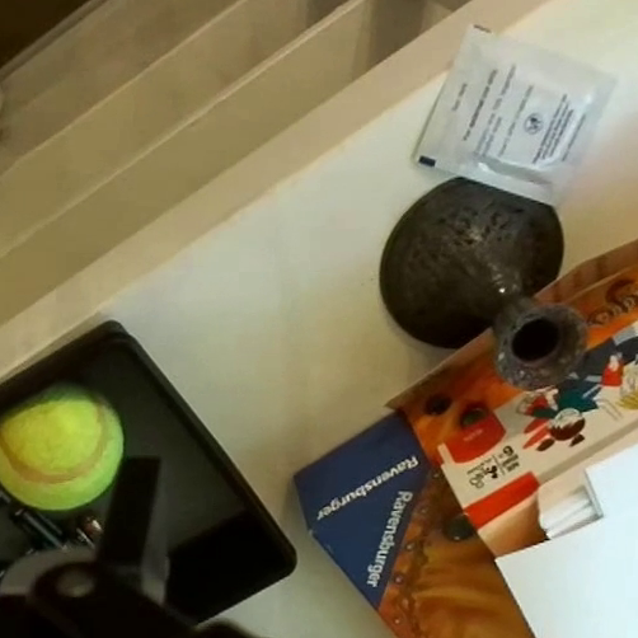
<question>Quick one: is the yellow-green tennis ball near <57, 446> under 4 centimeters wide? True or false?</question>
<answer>False</answer>
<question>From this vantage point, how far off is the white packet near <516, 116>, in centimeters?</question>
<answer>42.6</answer>
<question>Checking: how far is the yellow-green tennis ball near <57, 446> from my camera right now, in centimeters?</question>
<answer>43.7</answer>
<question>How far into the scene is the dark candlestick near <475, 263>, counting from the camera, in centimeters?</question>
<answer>44.8</answer>
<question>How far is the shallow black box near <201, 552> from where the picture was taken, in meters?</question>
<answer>0.513</answer>
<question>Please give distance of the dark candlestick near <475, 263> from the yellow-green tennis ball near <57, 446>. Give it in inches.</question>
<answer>8.6</answer>
